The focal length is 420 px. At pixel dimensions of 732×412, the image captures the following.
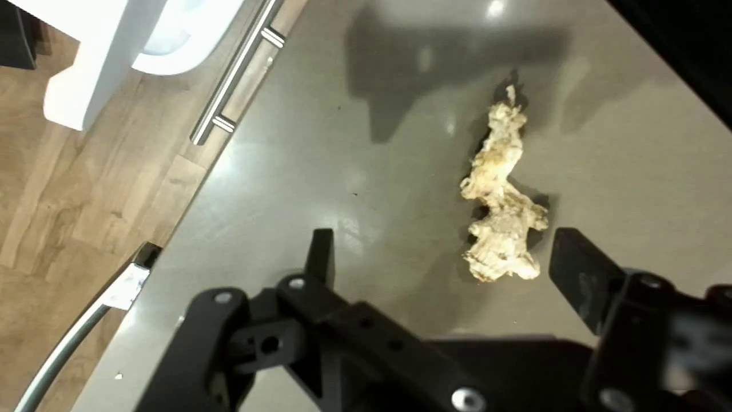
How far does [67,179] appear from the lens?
1.163 meters

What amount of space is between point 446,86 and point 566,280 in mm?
102

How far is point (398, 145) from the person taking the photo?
21.2 cm

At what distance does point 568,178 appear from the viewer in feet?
0.753

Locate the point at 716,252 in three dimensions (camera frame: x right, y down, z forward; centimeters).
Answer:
(21.8, 2.8, 26.3)

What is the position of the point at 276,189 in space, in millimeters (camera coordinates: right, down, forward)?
(-48, -9, 219)

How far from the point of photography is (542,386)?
83mm

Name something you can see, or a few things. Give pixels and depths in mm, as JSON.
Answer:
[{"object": "scrap", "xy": [500, 229], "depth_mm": 222}, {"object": "drawer handle", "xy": [237, 75], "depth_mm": 303}]

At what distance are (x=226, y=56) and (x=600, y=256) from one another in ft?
3.541

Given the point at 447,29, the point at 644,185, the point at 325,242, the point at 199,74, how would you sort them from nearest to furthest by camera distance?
1. the point at 325,242
2. the point at 447,29
3. the point at 644,185
4. the point at 199,74

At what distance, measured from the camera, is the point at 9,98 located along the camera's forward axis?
1.047 m

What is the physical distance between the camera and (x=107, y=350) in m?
0.265

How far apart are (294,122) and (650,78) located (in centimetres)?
17.5

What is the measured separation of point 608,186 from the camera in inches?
9.21

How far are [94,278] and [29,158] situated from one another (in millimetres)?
414

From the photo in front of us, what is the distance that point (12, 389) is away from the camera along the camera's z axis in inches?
59.76

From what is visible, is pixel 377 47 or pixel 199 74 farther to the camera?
pixel 199 74

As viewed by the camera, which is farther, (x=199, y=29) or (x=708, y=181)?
(x=199, y=29)
